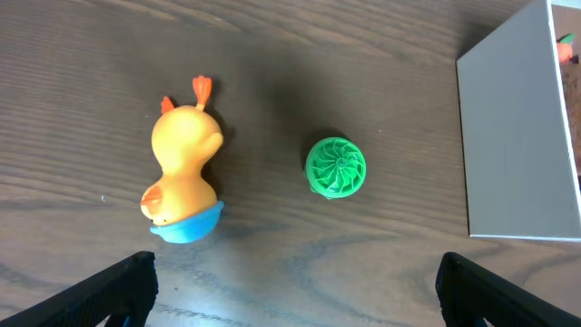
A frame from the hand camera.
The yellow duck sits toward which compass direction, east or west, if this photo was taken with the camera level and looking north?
West.
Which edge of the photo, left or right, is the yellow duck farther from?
Right.
